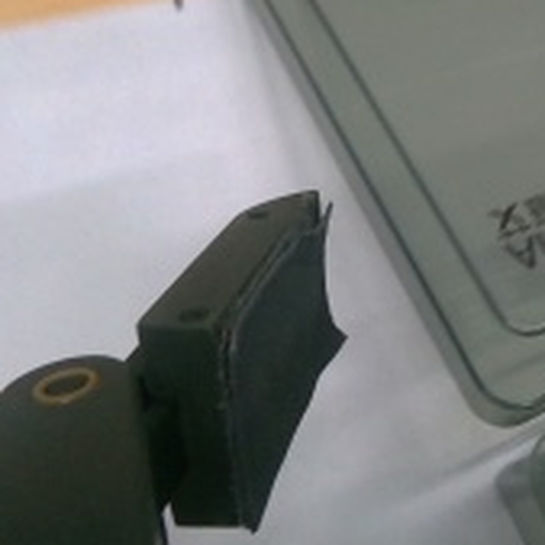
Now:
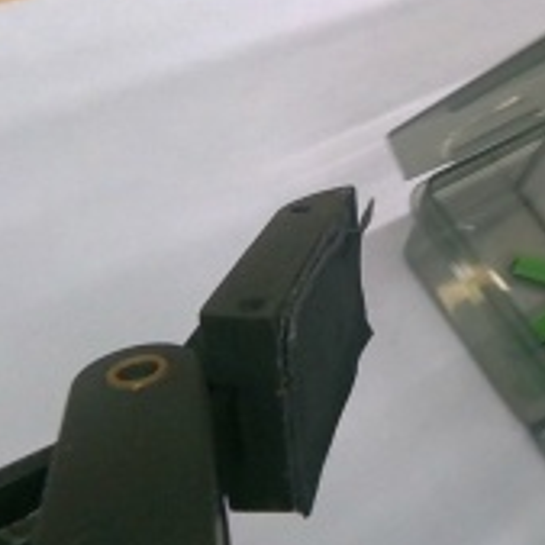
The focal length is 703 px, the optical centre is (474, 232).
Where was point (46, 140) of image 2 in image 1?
[25, 248]
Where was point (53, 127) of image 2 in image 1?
[37, 228]
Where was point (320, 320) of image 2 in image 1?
on the gripper
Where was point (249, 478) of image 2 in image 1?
on the gripper
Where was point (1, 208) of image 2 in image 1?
out of view
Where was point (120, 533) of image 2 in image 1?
on the gripper
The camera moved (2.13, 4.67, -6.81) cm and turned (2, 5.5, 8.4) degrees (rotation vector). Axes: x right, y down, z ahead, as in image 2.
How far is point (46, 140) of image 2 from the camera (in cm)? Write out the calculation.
In image 1: (25, 248)
Lens distortion: small
With the camera's turn undone = (25, 248) rotated by (-2, -5.5, -8.4) degrees = (-68, 350)
Parallax in y = 350 - 140 = 210 px
Pixels from centre = 350 - 232 = 118 px
Depth = (focal length * move down - pixels from centre * move ahead) / parallax = (703 * 4.67 - 118 * (-6.81)) / 210 = (3283.01 - (-803.58)) / 210 = 4086.59 / 210 = 19.5 cm
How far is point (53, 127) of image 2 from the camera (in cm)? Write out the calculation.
In image 1: (37, 228)
Lens distortion: small
With the camera's turn undone = (37, 228) rotated by (-2, -5.5, -8.4) degrees = (-57, 327)
Parallax in y = 327 - 127 = 200 px
Pixels from centre = 327 - 232 = 95 px
Depth = (focal length * move down - pixels from centre * move ahead) / parallax = (703 * 4.67 - 95 * (-6.81)) / 200 = (3283.01 - (-646.95)) / 200 = 3929.96 / 200 = 19.6 cm
